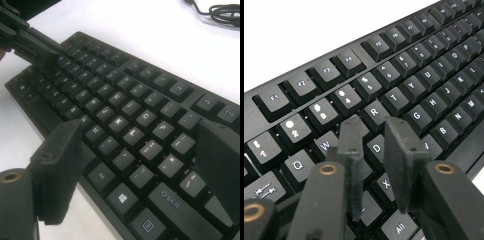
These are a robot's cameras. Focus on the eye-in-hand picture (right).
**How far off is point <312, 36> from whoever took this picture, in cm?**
The depth is 17.7 centimeters.

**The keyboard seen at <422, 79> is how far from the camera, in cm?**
Approximately 16.4 centimeters.

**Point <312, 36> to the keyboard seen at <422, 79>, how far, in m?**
They're about 0.095 meters apart.

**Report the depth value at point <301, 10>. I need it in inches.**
Somewhere near 7.3 inches.

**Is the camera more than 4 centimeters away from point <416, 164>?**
yep

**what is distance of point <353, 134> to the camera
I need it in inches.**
Somewhere near 3.4 inches.

